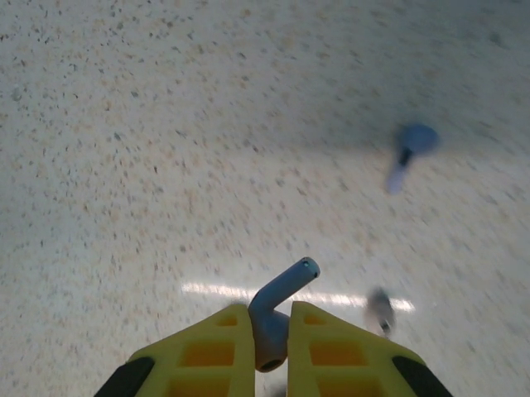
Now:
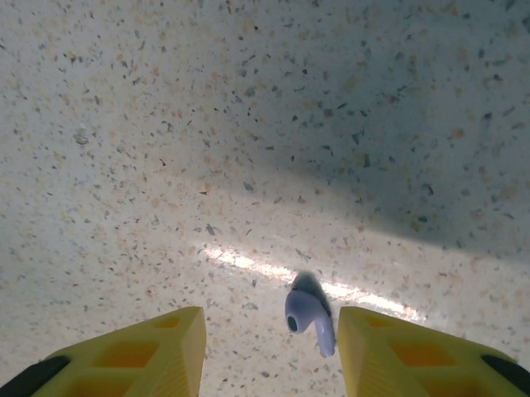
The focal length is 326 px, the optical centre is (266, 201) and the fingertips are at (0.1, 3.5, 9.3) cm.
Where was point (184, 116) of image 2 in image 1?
[82, 56]
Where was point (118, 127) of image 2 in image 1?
[40, 79]
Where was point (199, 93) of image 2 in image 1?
[89, 36]
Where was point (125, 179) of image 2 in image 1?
[52, 117]
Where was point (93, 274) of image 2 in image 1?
[42, 208]
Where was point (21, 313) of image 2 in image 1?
out of view
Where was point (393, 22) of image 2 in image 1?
out of view
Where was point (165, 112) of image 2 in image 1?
[70, 57]
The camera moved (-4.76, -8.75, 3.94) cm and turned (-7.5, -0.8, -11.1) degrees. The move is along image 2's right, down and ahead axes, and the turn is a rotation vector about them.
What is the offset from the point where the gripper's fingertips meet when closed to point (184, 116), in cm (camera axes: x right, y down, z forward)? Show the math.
Same point in image 1: (82, 56)
Lens distortion: small
Without the rotation = (82, 56) rotated by (7.5, 0.8, 11.1) degrees = (112, -33)
Parallax in y = -33 - 116 = -149 px
Pixels from centre = -33 - 201 = -234 px
Depth = (focal length * move down - pixels from centre * move ahead) / parallax = (326 * (-8.75) - (-234) * 3.94) / (-149) = (-2852.5 - (-921.96)) / (-149) = -1930.54 / (-149) = 13.0 cm
Right of the camera = (x - centre x) * depth / focal length = (184 - 266) * 13.0 / 326 = -3.3 cm
Down from the camera = (y - centre y) * depth / focal length = (116 - 201) * 13.0 / 326 = -3.4 cm
From the fingertips = (right, down, depth) - fingertips = (-3.3, -3.4, 13.0) - (0.1, 3.5, 9.3) = (-3.4, -6.9, 3.7) cm
Between the fingers? no
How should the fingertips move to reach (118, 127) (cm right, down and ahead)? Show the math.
Same point in image 1: (40, 79)
Lens distortion: small
Without the rotation = (40, 79) rotated by (7.5, 0.8, 11.1) degrees = (65, -15)
Parallax in y = -15 - 127 = -142 px
Pixels from centre = -15 - 201 = -216 px
Depth = (focal length * move down - pixels from centre * move ahead) / parallax = (326 * (-8.75) - (-216) * 3.94) / (-142) = (-2852.5 - (-851.04)) / (-142) = -2001.46 / (-142) = 14.1 cm
Right of the camera = (x - centre x) * depth / focal length = (118 - 266) * 14.1 / 326 = -6.4 cm
Down from the camera = (y - centre y) * depth / focal length = (127 - 201) * 14.1 / 326 = -3.2 cm
From the fingertips = (right, down, depth) - fingertips = (-6.4, -3.2, 14.1) - (0.1, 3.5, 9.3) = (-6.5, -6.7, 4.8) cm
Between the fingers? no
